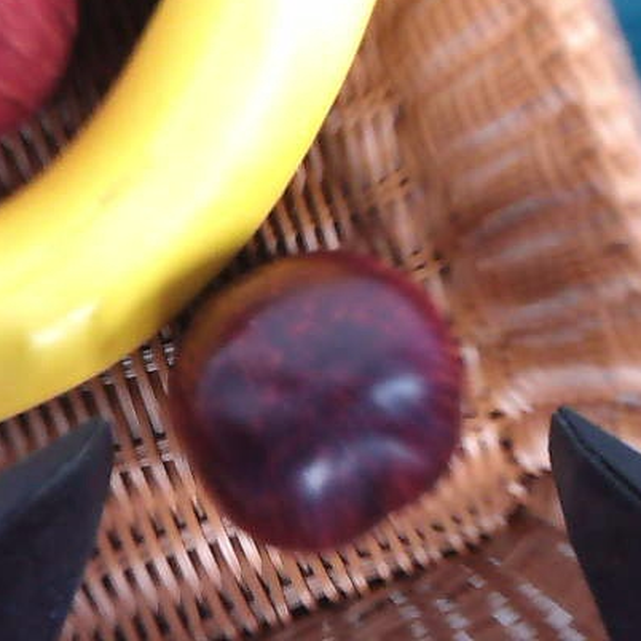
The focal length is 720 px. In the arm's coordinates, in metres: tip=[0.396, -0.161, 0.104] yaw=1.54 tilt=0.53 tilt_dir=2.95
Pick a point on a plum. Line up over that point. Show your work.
Plum: pixel (322, 399)
Spot straight below the gripper: (338, 432)
Gap right in the picture ≈ -0.002 m
Gap up in the picture ≈ 0.006 m
Picture right, in the arm's axes = (cos(yaw), sin(yaw)) = (cos(1.54), sin(1.54)) = (0.031, 1.000)
Picture up, in the arm's axes = (-sin(yaw), cos(yaw)) = (-1.000, 0.031)
Move = gap right * picture right + gap up * picture up = -0.002 * (0.031, 1.000) + 0.006 * (-1.000, 0.031) = (-0.006, -0.002) m
New position = tip + move = (0.396, -0.161) + (-0.006, -0.002) = (0.390, -0.163) m
Distance to move = sqrt((-0.006)^2 + (-0.002)^2) = 0.006 m
Already lined up (within 0.02 m)? 0.006 < 0.02, so yes
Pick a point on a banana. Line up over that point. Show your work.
Banana: pixel (155, 180)
Spot straight below the gripper: (338, 432)
Gap right in the picture ≈ -0.035 m
Gap up in the picture ≈ 0.049 m
Picture right, in the arm's axes = (cos(yaw), sin(yaw)) = (cos(1.54), sin(1.54)) = (0.031, 1.000)
Picture up, in the arm's axes = (-sin(yaw), cos(yaw)) = (-1.000, 0.031)
Move = gap right * picture right + gap up * picture up = -0.035 * (0.031, 1.000) + 0.049 * (-1.000, 0.031) = (-0.050, -0.033) m
New position = tip + move = (0.396, -0.161) + (-0.050, -0.033) = (0.346, -0.194) m
Distance to move = sqrt((-0.050)^2 + (-0.033)^2) = 0.060 m
Already lined up (within 0.02 m)? 0.060 >= 0.02, so no
